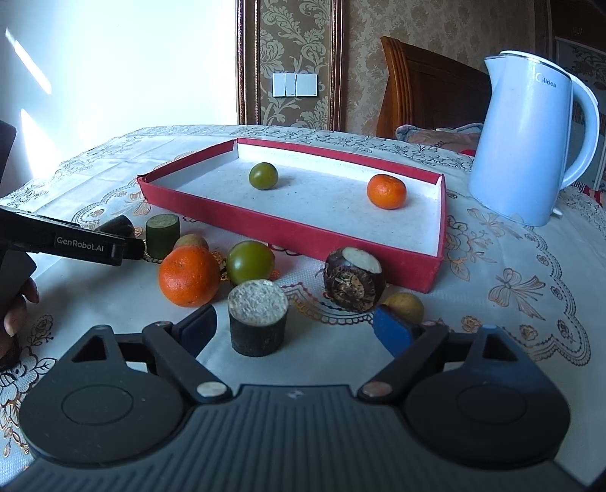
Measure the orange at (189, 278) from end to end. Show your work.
Actual span: about 4.0 cm
Edges: (189, 245), (189, 307)
Span in the image = 307 - 245 = 62 px
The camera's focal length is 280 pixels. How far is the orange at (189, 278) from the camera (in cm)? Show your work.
Depth = focal length * actual span / span in the image = 280 * 4.0 / 62 = 18.1 cm
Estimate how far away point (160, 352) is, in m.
0.069
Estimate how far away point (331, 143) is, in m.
0.529
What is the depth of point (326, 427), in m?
0.045
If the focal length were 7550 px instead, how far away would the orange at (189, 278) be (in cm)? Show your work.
Depth = focal length * actual span / span in the image = 7550 * 4.0 / 62 = 487.1 cm
